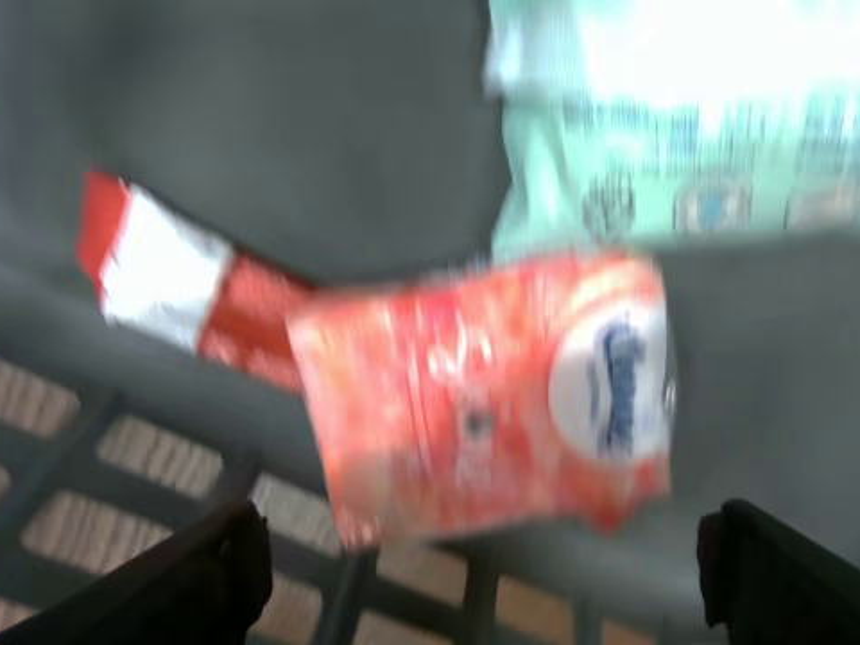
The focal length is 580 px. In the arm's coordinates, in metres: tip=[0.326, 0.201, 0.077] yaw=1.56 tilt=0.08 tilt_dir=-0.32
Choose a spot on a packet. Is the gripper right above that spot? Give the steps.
Packet: at (488, 378)
Spot straight below the gripper: (491, 430)
Error right in the image ~ -0.001 m
Error up in the image ~ 0.010 m
Image right, in the arm's axes = (cos(yaw), sin(yaw)) = (cos(1.56), sin(1.56)) = (0.011, 1.000)
Image up, in the arm's axes = (-sin(yaw), cos(yaw)) = (-1.000, 0.011)
Move = error right * image right + error up * image up = -0.001 * (0.011, 1.000) + 0.010 * (-1.000, 0.011) = (-0.010, -0.001) m
Target = tip + move = (0.326, 0.201) + (-0.010, -0.001) = (0.316, 0.200) m
Length of the move = sqrt((-0.010)**2 + (-0.001)**2) = 0.010 m
Lined up (within 0.02 m)? 0.010 < 0.02, so yes
